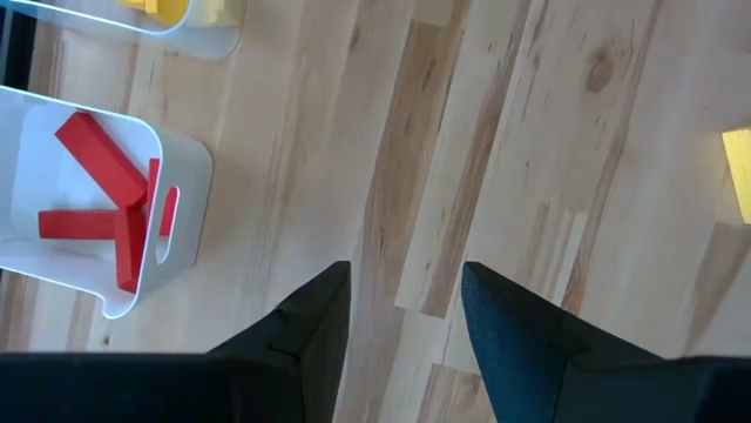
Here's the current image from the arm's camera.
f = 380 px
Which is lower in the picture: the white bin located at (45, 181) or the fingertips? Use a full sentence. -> In the picture, the fingertips appear lower than the white bin located at (45, 181).
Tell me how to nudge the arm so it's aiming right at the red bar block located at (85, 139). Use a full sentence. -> Pointing the fingers straight at the red bar block located at (85, 139) calls for a shift of 25.7 centimeters left and 0.7 centimeters up.
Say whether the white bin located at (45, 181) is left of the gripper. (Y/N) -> Y
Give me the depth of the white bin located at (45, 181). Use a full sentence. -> The white bin located at (45, 181) has a depth from the camera of 33.7 centimeters.
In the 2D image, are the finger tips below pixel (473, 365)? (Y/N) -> N.
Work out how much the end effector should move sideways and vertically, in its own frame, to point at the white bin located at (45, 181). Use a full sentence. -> To line the gripper up with the white bin located at (45, 181) in its own frame, it should move 30.9 centimeters left and 3.1 centimeters down.
